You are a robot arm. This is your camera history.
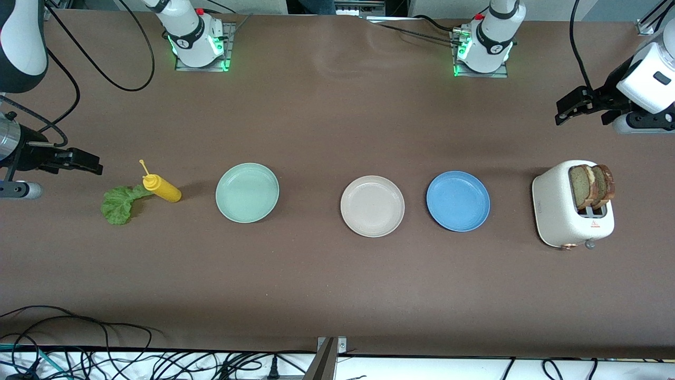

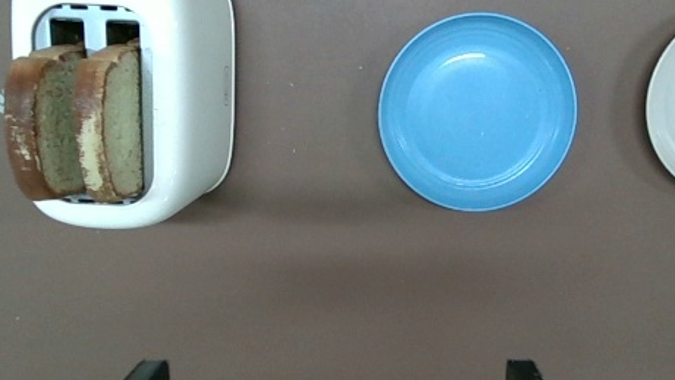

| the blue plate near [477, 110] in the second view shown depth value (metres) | 0.584 |
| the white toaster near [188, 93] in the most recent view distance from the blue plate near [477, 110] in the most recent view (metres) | 0.287 |
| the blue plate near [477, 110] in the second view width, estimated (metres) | 0.200 |
